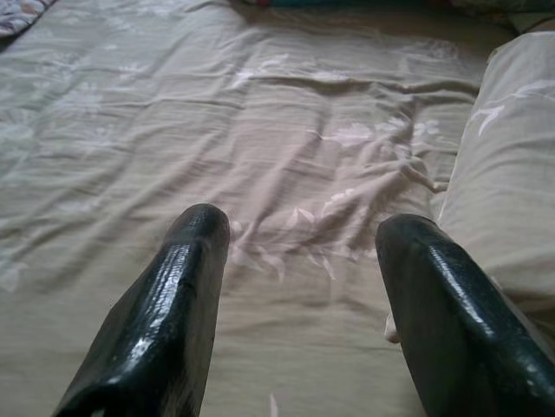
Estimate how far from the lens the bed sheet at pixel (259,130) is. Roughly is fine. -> Approx. 53 centimetres
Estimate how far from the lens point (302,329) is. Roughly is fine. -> Approx. 35 centimetres
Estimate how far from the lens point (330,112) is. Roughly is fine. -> Approx. 57 centimetres
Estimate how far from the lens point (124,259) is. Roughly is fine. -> Approx. 38 centimetres
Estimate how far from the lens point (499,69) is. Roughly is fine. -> Approx. 54 centimetres
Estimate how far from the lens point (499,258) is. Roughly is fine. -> Approx. 28 centimetres
